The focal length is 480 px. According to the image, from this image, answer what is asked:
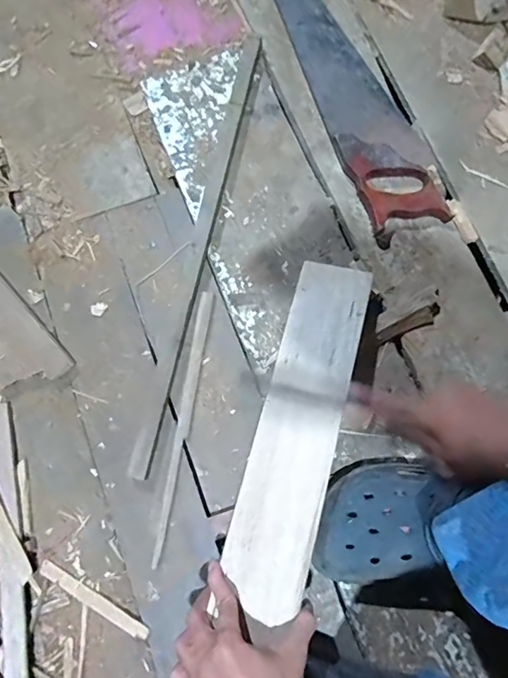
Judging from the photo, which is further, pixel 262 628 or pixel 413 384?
pixel 413 384

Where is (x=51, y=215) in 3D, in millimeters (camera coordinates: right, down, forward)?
(-272, -166, 636)

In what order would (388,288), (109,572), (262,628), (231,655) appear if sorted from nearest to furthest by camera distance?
(231,655)
(262,628)
(109,572)
(388,288)

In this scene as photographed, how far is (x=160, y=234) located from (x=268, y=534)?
391mm

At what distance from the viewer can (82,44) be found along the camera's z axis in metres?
0.70

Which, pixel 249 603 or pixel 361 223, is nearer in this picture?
pixel 249 603

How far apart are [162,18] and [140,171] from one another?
10.17 inches

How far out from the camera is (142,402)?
1.886 ft

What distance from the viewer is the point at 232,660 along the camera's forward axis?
0.39m

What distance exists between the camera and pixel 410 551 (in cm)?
46.2

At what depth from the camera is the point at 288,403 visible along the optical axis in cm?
50.8

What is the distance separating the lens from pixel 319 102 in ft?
2.18

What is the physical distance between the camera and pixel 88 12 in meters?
0.72

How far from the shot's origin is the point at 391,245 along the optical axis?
0.61 m

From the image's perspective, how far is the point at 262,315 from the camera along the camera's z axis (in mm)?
598

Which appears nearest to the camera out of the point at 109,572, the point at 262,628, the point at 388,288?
the point at 262,628

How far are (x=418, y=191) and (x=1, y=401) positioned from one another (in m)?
0.58

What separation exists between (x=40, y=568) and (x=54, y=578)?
0.74 inches

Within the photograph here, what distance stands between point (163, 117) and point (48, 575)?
60.3cm

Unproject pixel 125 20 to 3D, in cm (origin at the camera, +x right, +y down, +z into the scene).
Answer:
(-19.3, -47.9, 71.7)

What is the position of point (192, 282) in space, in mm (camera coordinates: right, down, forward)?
(-78, -72, 608)

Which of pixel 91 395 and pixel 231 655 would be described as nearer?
pixel 231 655

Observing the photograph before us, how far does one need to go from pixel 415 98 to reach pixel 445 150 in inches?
3.64
